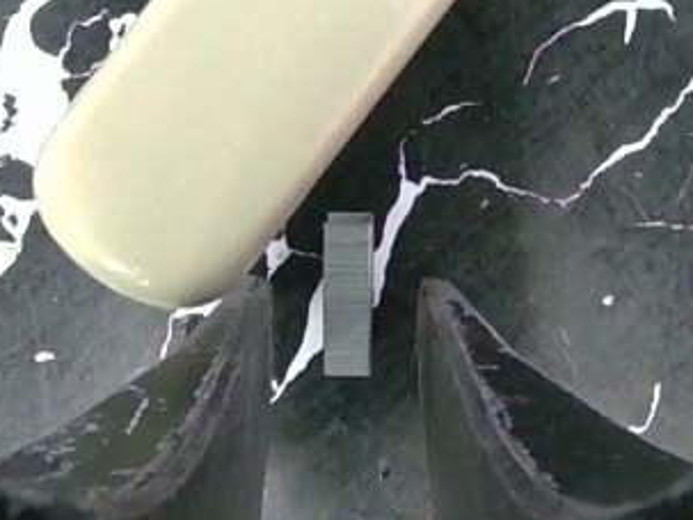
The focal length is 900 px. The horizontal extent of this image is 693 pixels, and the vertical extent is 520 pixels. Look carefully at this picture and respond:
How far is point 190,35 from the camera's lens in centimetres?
9.9

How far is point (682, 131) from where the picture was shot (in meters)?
0.152

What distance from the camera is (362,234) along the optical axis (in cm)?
15.3

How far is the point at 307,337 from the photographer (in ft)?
0.525

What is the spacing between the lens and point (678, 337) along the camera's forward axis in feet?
0.522

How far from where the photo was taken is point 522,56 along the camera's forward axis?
0.150 meters

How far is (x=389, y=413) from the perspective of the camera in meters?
0.163

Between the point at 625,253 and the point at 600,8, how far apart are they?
42mm

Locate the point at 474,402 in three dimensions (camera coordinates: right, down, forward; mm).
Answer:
(13, 15, 94)

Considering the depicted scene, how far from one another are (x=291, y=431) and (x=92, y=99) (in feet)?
0.271

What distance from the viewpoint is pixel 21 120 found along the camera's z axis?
0.153m

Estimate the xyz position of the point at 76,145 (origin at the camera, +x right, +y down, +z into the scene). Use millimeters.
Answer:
(-30, -13, 99)

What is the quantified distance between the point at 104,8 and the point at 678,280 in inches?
4.32

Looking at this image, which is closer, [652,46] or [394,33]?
[394,33]

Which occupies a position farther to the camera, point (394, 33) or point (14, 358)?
point (14, 358)

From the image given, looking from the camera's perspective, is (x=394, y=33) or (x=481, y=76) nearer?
(x=394, y=33)

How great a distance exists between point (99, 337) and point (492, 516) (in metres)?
0.102

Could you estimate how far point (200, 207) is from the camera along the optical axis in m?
0.101

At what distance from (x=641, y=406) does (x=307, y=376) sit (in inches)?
2.36

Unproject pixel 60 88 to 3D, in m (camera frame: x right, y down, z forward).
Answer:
(-0.049, -0.029, 0.152)
